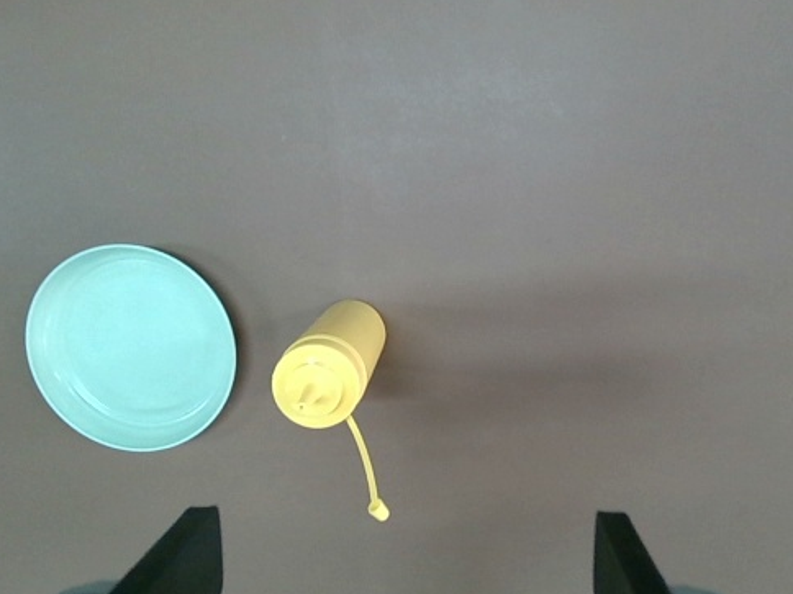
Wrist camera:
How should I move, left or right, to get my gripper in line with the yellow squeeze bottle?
left
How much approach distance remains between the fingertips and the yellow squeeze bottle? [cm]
26.8
